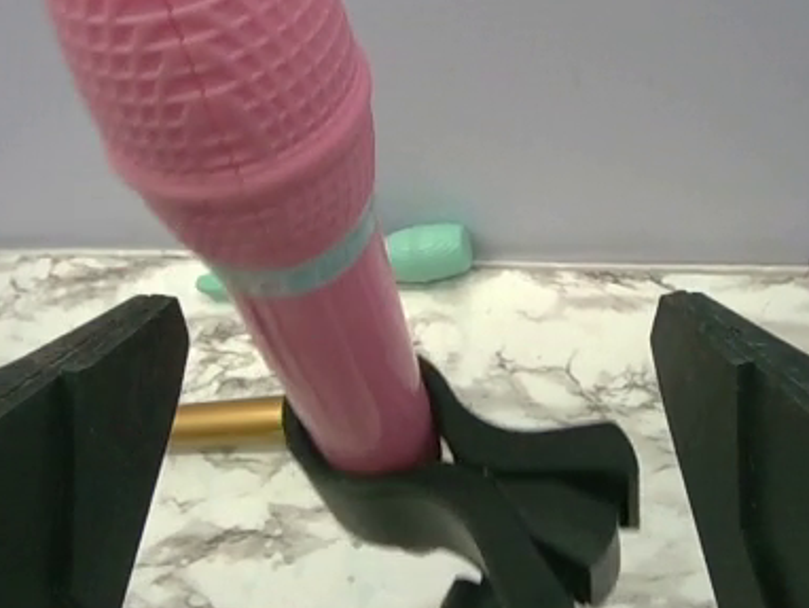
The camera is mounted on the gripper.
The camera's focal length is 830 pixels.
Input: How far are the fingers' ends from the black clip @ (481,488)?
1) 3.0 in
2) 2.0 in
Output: 1
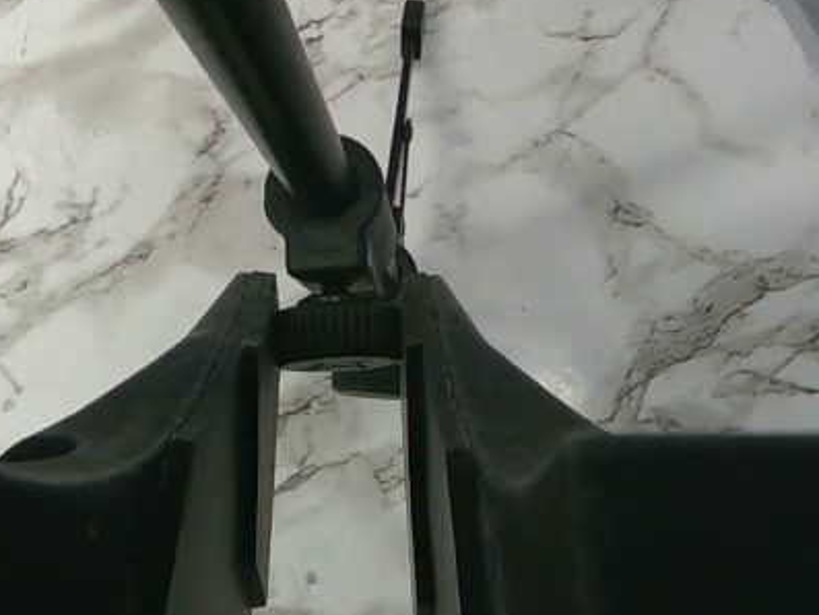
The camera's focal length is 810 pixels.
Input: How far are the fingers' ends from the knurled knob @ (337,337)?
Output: 0.9 in
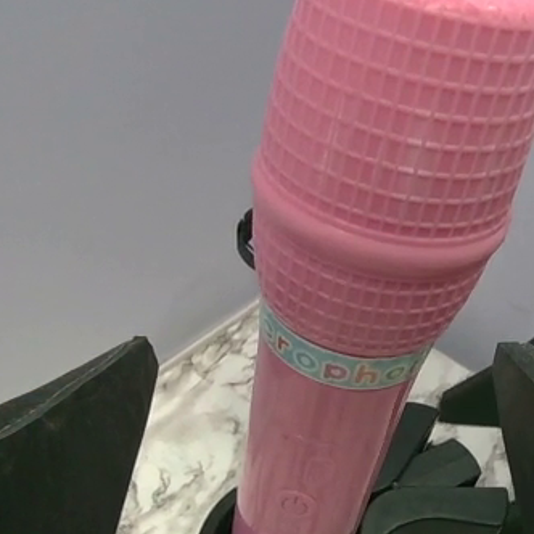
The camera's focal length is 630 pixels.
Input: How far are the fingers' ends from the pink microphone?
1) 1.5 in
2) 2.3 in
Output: 2
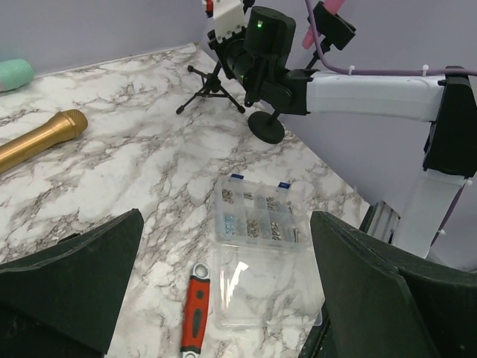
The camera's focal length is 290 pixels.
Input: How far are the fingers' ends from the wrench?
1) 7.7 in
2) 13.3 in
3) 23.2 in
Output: 2
